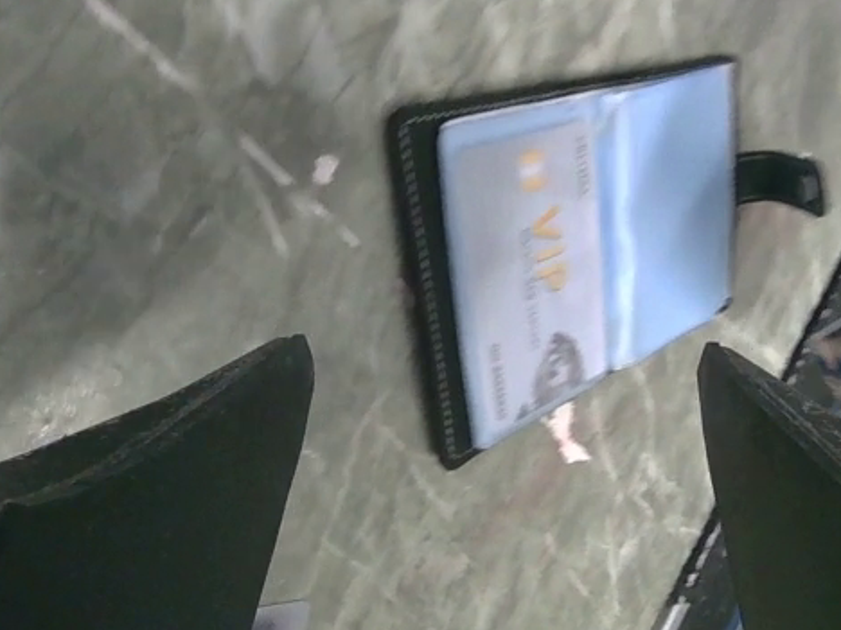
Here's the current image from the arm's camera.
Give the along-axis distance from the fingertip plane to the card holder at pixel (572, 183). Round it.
Something like 4 inches.

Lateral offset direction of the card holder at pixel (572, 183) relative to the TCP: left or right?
Right, as far as I can tell.

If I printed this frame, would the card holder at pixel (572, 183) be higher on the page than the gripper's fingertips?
Yes.

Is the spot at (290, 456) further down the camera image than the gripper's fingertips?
Yes.

